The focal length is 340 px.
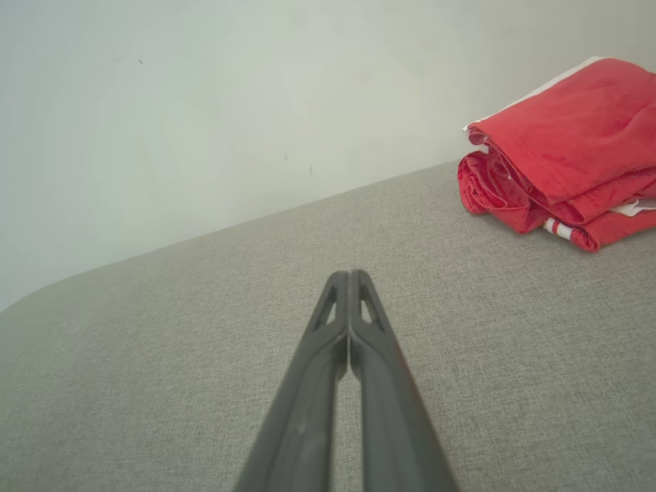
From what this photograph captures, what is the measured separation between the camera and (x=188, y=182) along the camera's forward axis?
0.658 meters

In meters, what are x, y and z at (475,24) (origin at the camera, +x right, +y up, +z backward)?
(0.215, 0.323, -0.487)

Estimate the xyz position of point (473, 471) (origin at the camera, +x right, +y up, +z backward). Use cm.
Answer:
(6.6, -10.3, -13.8)

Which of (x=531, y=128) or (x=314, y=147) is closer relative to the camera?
(x=531, y=128)

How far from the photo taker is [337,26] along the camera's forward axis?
51.4 centimetres

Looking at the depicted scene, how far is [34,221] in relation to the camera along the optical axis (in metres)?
0.737

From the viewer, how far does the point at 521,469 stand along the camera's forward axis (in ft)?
0.433

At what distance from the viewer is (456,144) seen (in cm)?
56.8

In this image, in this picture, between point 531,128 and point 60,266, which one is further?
point 60,266

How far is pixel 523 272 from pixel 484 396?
100 millimetres

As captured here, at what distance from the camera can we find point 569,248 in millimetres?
223

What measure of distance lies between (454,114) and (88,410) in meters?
0.594

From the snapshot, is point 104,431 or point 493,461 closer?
point 493,461

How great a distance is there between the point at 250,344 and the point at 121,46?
55.8 centimetres

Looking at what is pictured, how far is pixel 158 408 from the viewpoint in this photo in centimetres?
23.8

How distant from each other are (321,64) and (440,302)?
0.456 meters

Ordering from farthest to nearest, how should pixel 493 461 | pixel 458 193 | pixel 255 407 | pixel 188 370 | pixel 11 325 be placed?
pixel 11 325
pixel 458 193
pixel 188 370
pixel 255 407
pixel 493 461

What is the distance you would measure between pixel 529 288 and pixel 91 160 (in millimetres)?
746

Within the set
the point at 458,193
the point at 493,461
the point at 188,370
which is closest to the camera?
the point at 493,461

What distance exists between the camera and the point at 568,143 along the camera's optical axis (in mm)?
225

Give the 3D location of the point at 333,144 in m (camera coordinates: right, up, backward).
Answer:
(0.010, 0.175, -0.595)

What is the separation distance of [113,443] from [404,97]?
0.560 metres

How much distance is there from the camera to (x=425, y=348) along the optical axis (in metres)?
0.200
